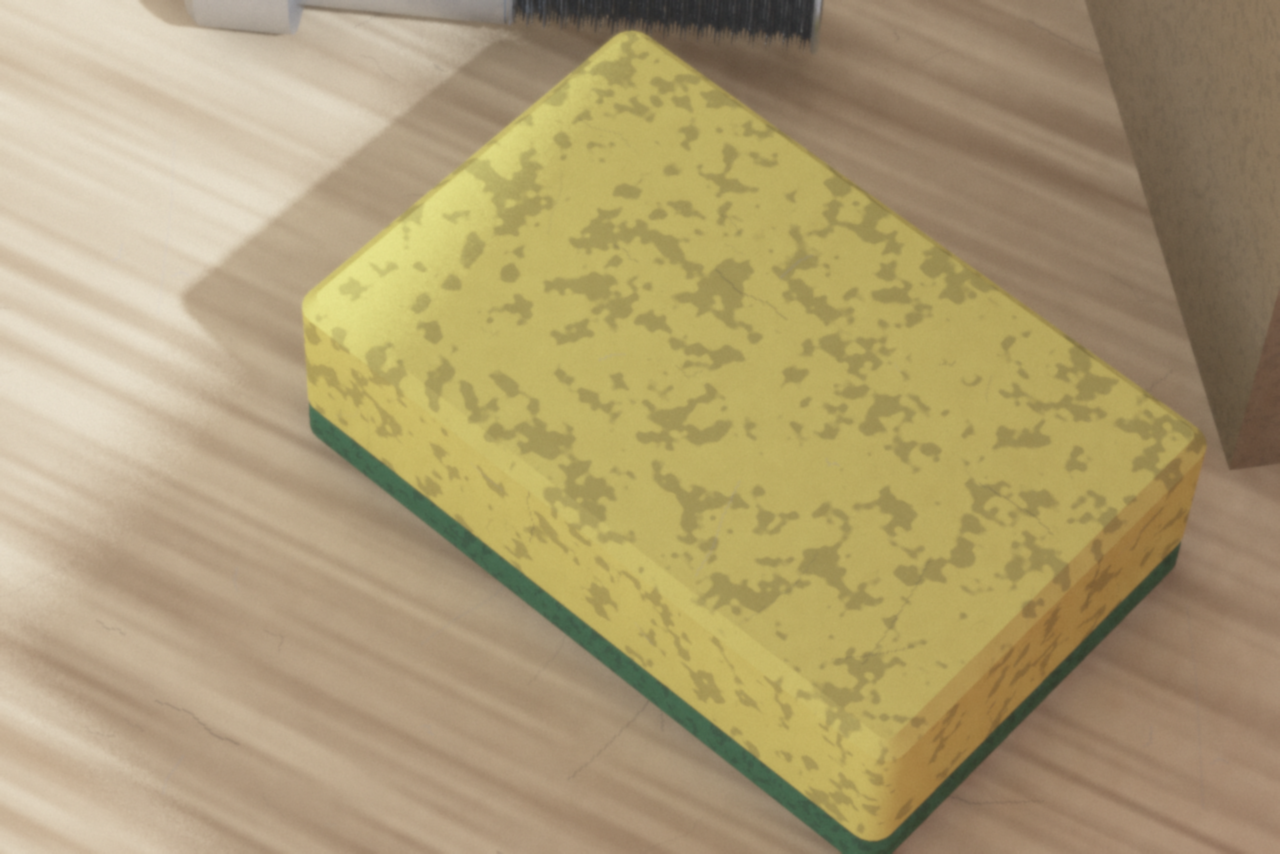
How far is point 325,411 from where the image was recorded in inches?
21.90

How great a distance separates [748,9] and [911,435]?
89 mm

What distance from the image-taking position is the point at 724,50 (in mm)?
607

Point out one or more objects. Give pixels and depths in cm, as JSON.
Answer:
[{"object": "sponge", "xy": [750, 439], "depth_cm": 53.0}]

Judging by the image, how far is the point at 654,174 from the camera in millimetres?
554

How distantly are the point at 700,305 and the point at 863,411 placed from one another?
0.027 m

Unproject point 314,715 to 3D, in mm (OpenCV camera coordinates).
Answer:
(-44, 39, 540)

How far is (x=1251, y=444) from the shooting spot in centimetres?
56.2

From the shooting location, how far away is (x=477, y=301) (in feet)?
1.776

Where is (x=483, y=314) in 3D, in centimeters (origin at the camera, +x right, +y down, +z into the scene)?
(-2.1, -1.5, 54.0)

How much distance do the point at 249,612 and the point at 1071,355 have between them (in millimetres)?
117

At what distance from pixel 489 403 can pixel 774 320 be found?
4.1 cm

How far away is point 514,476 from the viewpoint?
52.8 centimetres

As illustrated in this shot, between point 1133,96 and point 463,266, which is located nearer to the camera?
point 463,266

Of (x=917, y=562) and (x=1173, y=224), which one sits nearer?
(x=917, y=562)

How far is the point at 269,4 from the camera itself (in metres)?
0.591

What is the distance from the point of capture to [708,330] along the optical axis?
54.0 centimetres
